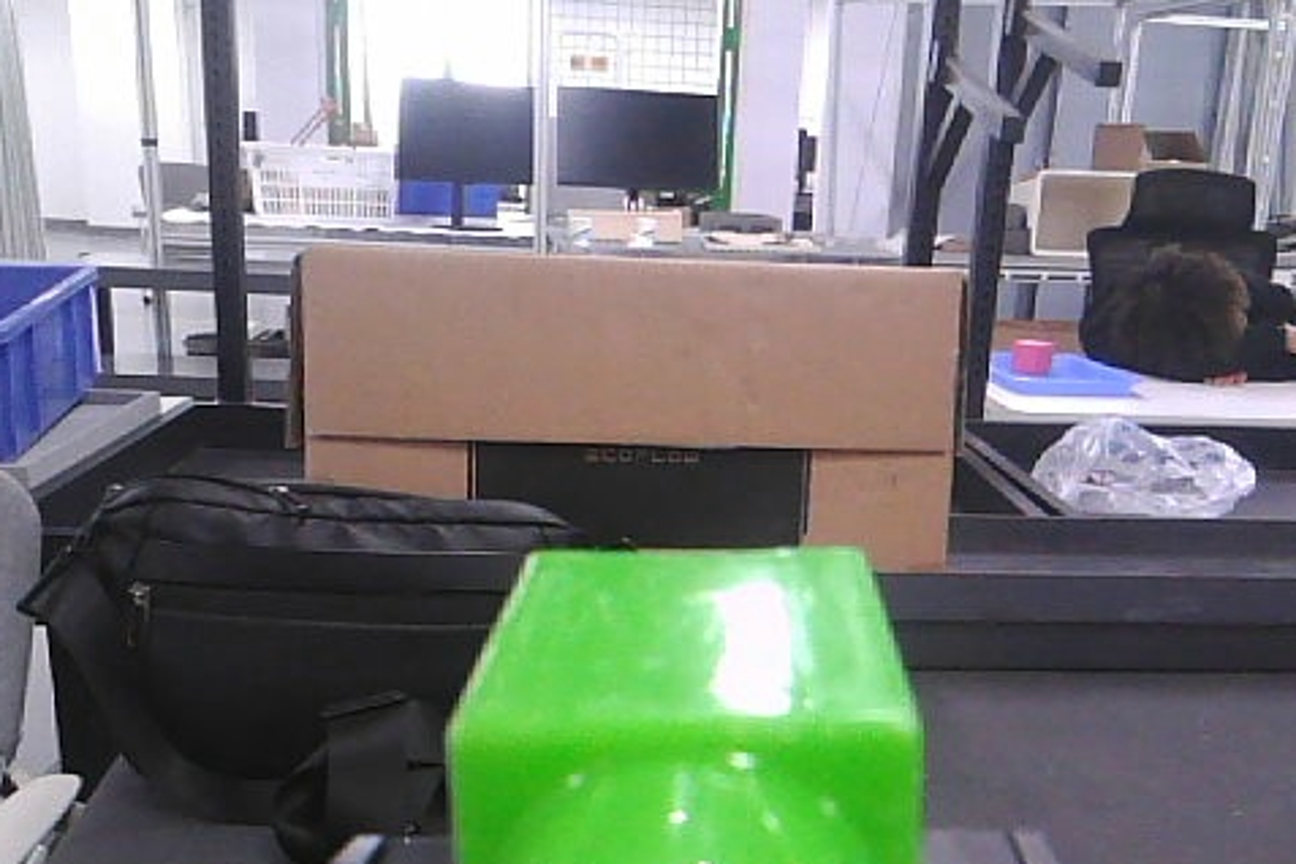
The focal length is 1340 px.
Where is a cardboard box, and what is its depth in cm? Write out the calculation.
Pixel: (743, 403)
Endpoints: (305, 391), (954, 421)
Apparent size = √((954 − 305)² + (421 − 391)²) = 650 px
Actual size ≈ 44.6 cm
Depth = focal length × actual size ÷ apparent size = 1340 × 44.6 ÷ 650 = 91.9 cm
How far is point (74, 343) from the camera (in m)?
1.522
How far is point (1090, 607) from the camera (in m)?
0.969
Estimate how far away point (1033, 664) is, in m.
0.981
